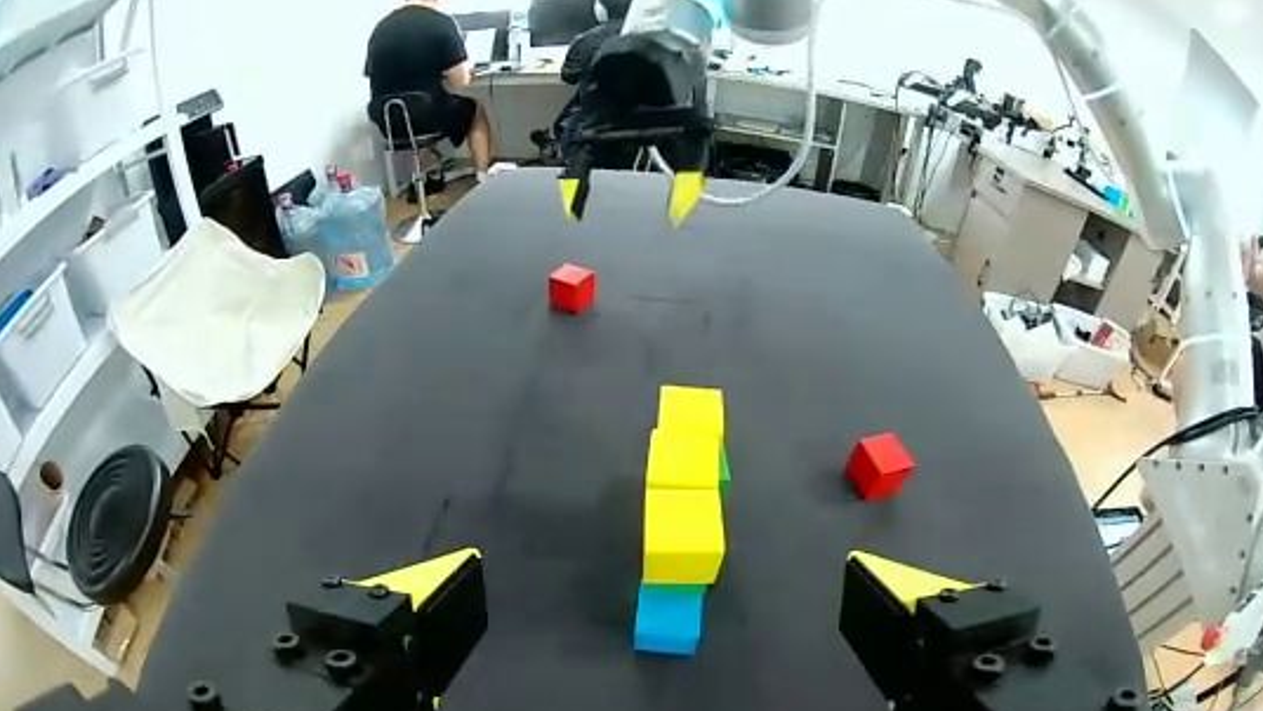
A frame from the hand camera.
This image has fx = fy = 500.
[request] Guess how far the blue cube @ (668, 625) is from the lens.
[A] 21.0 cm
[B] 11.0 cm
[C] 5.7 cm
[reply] A
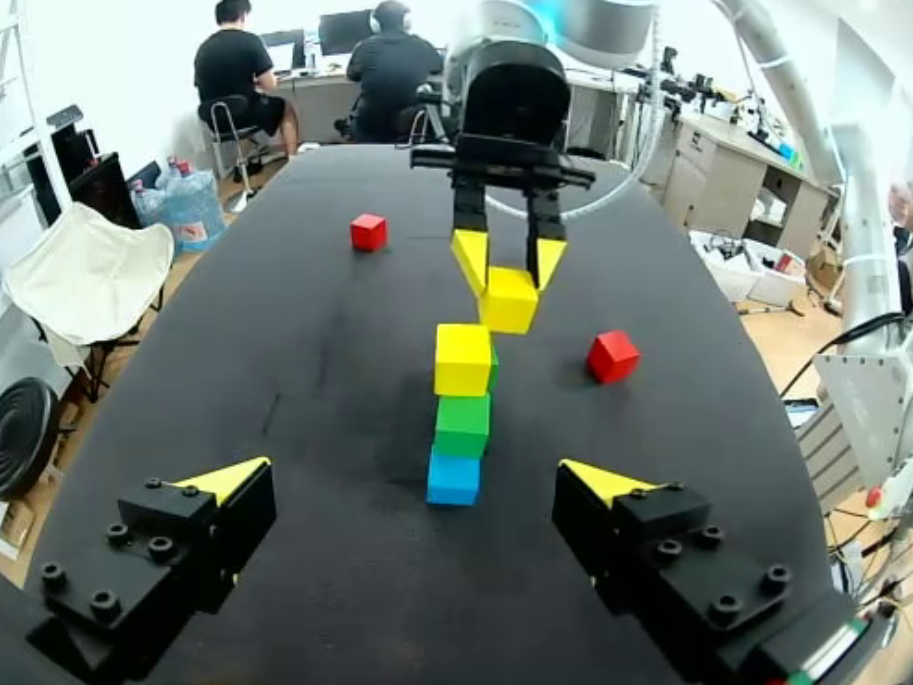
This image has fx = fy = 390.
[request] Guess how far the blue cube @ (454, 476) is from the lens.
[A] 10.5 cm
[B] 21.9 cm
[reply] B
